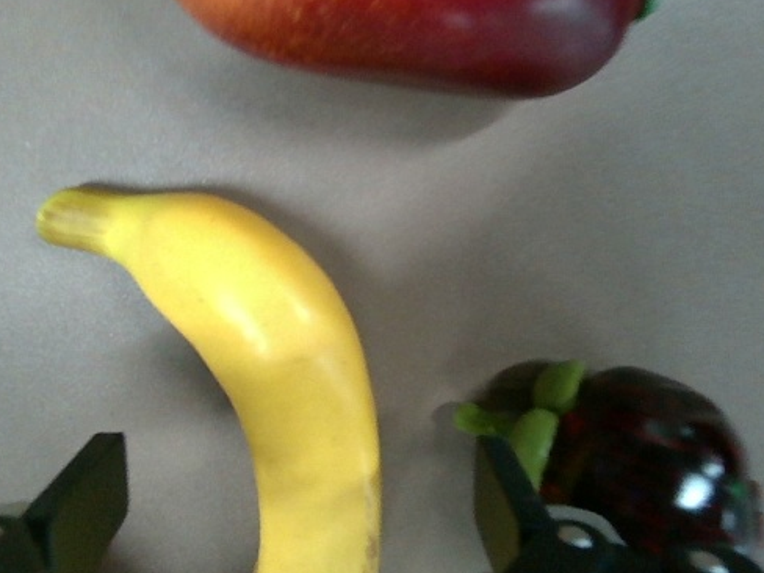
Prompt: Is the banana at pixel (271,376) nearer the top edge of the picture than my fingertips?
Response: Yes.

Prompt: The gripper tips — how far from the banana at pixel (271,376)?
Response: I'd put it at 3.2 cm.

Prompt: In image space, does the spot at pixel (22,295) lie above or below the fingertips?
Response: The spot at pixel (22,295) appears above the fingertips in the camera image.

